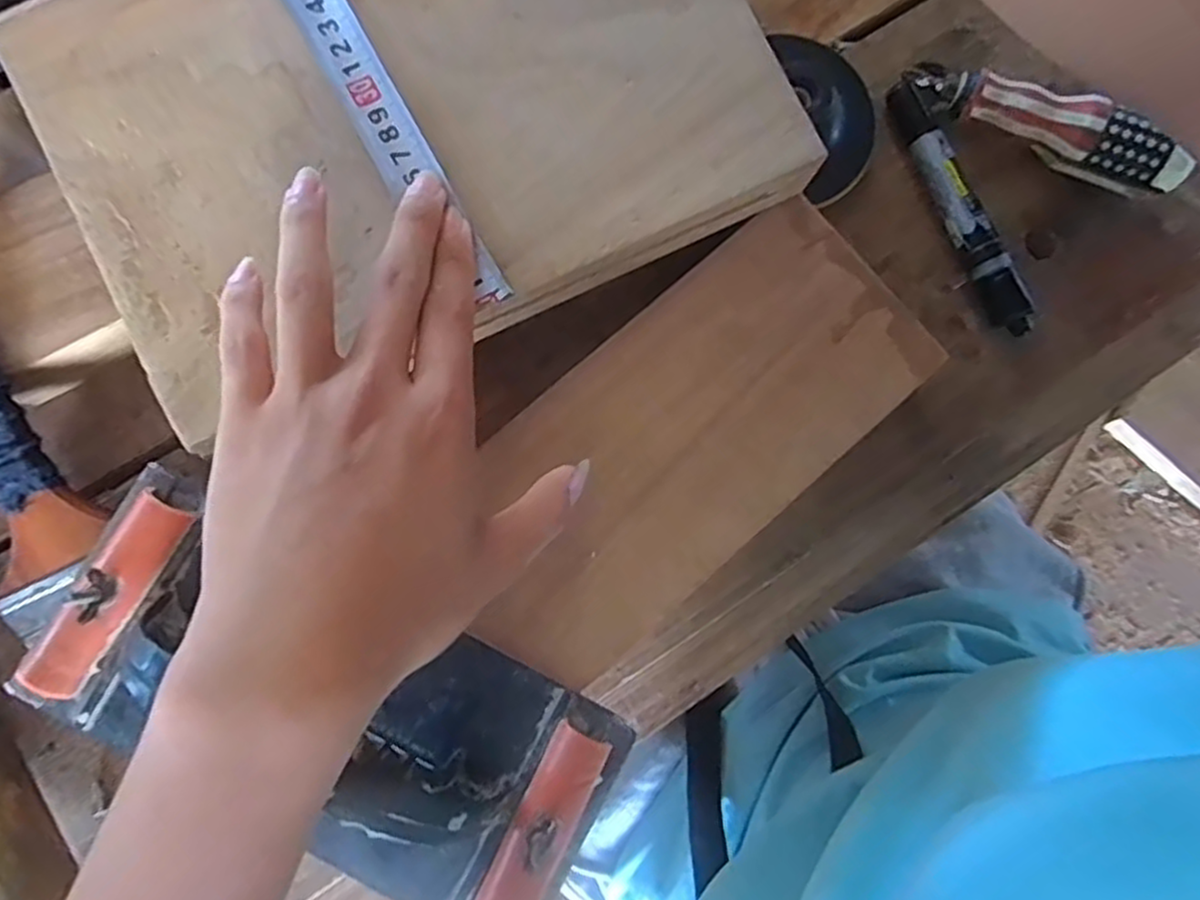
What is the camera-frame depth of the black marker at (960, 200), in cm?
35.6
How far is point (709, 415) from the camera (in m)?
0.300
